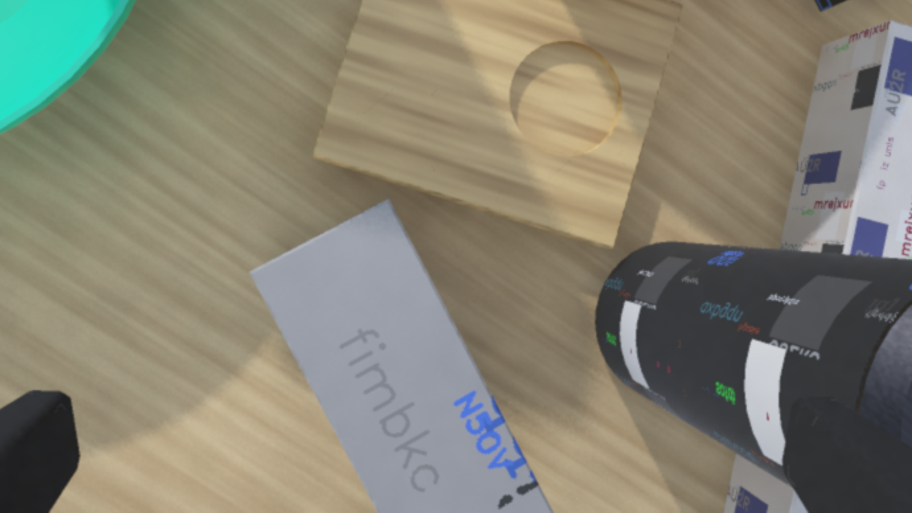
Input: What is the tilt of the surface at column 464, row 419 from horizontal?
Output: about 0°
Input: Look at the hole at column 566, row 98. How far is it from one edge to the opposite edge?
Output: about 3.7 centimeters
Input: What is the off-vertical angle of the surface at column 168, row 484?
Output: about 90°
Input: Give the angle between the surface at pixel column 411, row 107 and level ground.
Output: about 0°
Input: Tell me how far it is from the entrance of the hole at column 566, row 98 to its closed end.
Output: about 0.4 centimeters
